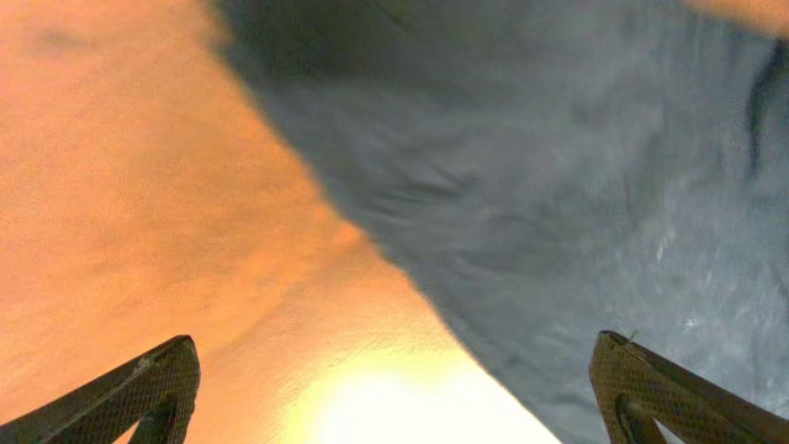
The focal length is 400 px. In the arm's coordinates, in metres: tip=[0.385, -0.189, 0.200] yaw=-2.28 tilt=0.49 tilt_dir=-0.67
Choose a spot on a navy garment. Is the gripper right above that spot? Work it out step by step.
Navy garment: at (544, 137)
Spot straight below the gripper: (398, 284)
Error right in the image ≈ 0.107 m
Error up in the image ≈ 0.109 m
Image right, in the arm's axes = (cos(yaw), sin(yaw)) = (cos(-2.28), sin(-2.28)) = (-0.651, -0.759)
Image up, in the arm's axes = (-sin(yaw), cos(yaw)) = (0.759, -0.651)
Move = error right · image right + error up · image up = 0.107 · (-0.651, -0.759) + 0.109 · (0.759, -0.651) = (0.013, -0.152) m
Goal = tip + move = (0.385, -0.189) + (0.013, -0.152) = (0.398, -0.341) m
Length of the move = √(0.013² + (-0.152)²) = 0.153 m
Lined up (within 0.02 m)? 0.153 ≥ 0.02, so no
